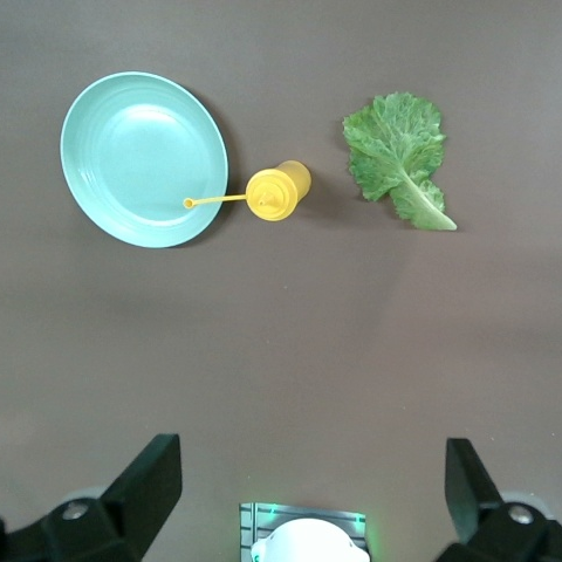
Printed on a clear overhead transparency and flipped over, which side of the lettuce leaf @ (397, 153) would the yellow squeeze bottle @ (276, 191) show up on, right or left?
right
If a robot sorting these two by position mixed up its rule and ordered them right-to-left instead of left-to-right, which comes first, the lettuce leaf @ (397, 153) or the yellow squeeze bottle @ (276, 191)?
the lettuce leaf
